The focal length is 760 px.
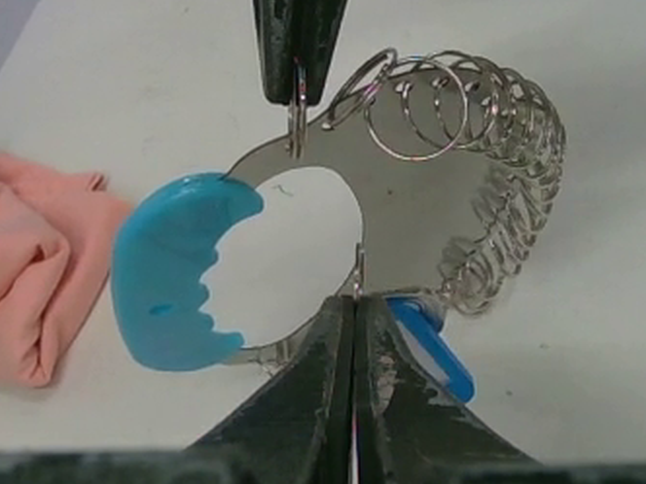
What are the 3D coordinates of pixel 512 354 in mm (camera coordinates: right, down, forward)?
(68, 40, 268)

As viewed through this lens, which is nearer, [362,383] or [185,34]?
[362,383]

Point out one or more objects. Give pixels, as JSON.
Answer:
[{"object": "keyring", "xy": [403, 201]}]

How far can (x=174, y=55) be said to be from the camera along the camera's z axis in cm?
52.4

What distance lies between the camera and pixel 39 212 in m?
0.463

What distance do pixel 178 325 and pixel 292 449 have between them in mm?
127

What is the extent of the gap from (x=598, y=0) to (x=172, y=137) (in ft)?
0.857

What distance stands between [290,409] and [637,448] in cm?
17.6

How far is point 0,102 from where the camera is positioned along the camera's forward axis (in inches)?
25.75

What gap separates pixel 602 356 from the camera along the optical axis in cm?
25.0

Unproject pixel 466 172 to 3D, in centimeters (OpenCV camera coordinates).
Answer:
(3.6, -1.8, 18.7)

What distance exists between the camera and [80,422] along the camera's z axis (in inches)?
15.09

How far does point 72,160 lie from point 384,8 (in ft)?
0.801

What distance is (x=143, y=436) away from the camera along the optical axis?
13.95 inches

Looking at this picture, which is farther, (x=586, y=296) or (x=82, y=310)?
(x=82, y=310)

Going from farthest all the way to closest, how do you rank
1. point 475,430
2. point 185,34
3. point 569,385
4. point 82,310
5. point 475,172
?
point 185,34, point 82,310, point 569,385, point 475,172, point 475,430

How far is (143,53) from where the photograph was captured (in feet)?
1.815

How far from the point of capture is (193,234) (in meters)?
0.176
